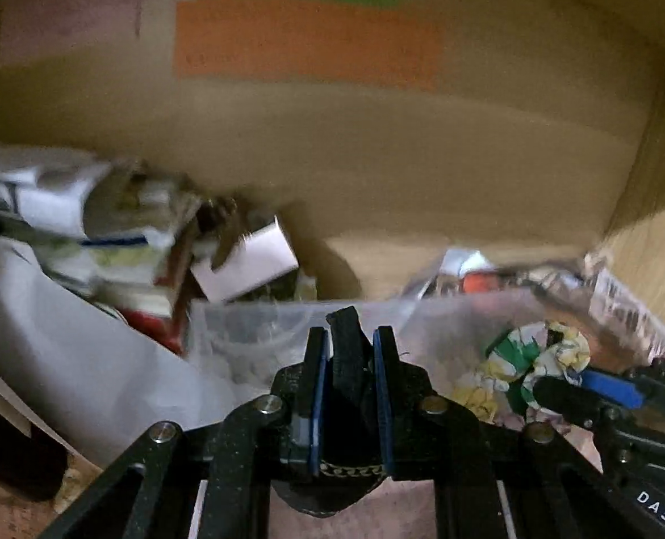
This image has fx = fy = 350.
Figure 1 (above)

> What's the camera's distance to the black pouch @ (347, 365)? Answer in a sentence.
The range from the camera to the black pouch @ (347, 365) is 10cm.
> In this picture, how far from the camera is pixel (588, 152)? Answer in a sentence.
The distance between the lens and pixel (588, 152) is 30cm.
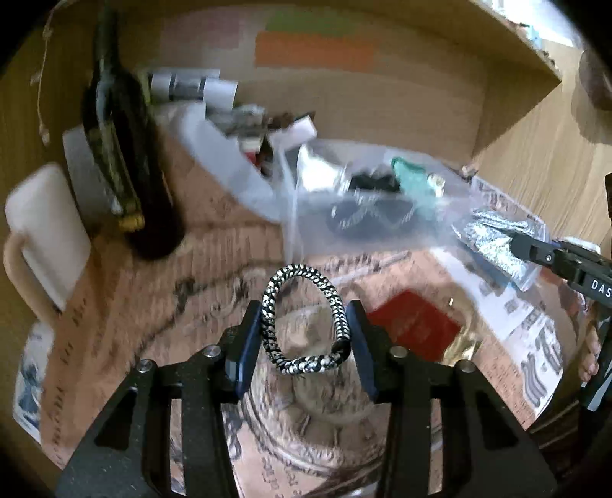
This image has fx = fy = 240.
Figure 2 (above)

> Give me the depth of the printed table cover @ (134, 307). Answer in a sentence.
Relative to the camera, the printed table cover @ (134, 307) sits at a depth of 17cm.
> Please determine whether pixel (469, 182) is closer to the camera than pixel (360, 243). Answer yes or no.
no
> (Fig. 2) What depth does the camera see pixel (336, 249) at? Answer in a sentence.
Pixel (336, 249) sits 23cm from the camera.
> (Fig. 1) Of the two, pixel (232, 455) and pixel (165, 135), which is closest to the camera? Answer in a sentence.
Looking at pixel (232, 455) and pixel (165, 135), what sits nearer the lens is pixel (232, 455).
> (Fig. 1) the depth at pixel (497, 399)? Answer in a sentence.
From where the picture was taken, pixel (497, 399) is about 18cm away.
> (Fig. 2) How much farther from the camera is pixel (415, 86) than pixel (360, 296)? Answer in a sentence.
Pixel (415, 86) sits deeper in the scene than pixel (360, 296), by 15cm.
